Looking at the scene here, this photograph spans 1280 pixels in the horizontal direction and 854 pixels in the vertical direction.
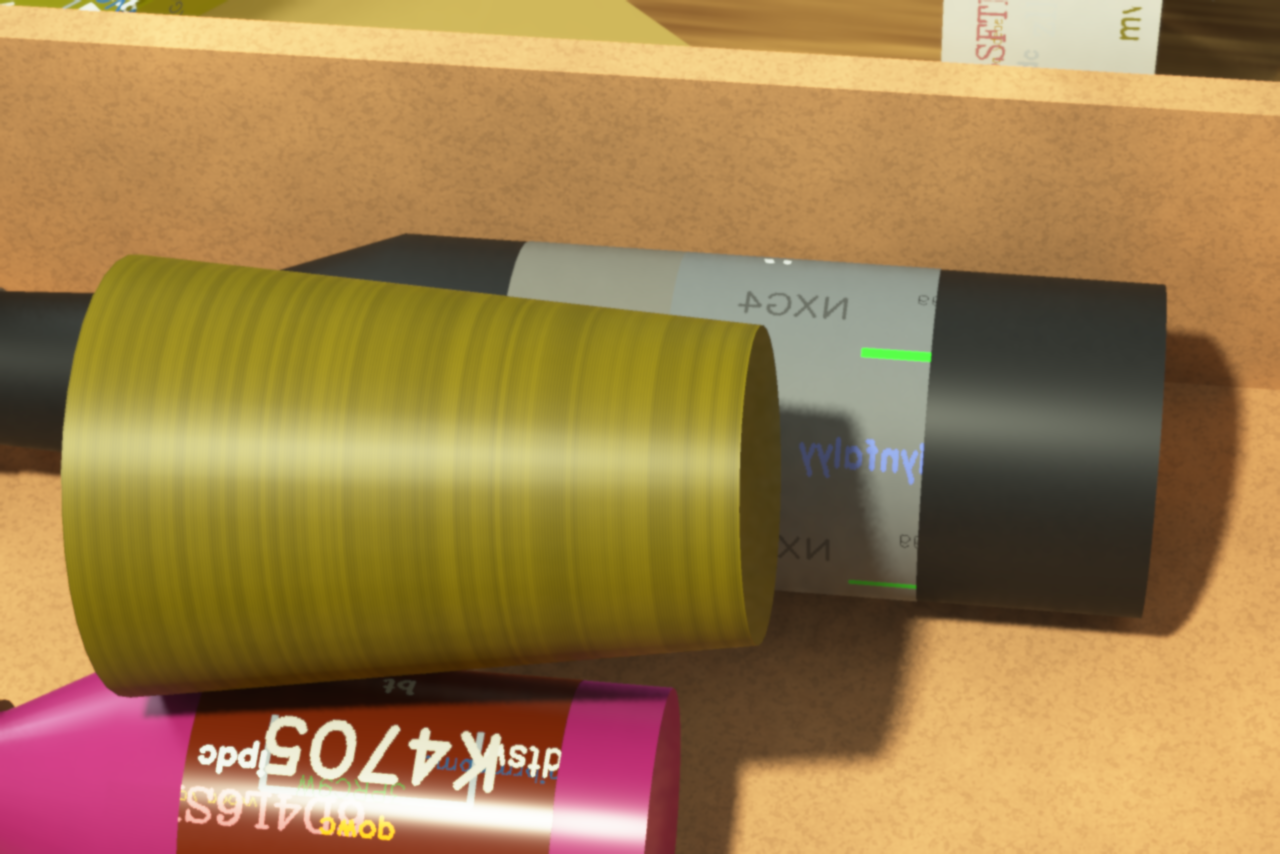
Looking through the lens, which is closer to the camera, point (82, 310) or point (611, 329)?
point (611, 329)

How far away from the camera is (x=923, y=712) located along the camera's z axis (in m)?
0.60

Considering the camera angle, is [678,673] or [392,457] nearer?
[392,457]

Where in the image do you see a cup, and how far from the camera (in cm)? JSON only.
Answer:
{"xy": [405, 480], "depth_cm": 49.7}

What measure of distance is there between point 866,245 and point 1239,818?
5.11 inches

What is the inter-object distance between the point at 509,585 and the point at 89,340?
74mm

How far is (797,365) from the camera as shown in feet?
1.90

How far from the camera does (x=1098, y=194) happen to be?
616mm

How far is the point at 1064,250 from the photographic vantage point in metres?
0.63

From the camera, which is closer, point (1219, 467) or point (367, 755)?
point (367, 755)

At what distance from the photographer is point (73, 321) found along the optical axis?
0.61m

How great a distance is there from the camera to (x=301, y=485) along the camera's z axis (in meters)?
0.50

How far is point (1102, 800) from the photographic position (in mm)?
587

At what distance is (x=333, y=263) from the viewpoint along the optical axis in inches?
23.82

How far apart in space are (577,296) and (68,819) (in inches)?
5.04

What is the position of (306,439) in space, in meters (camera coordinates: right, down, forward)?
(-0.050, 0.002, 0.499)

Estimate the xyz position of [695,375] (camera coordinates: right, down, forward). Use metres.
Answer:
(0.008, -0.008, 0.501)

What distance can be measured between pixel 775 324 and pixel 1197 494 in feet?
0.33
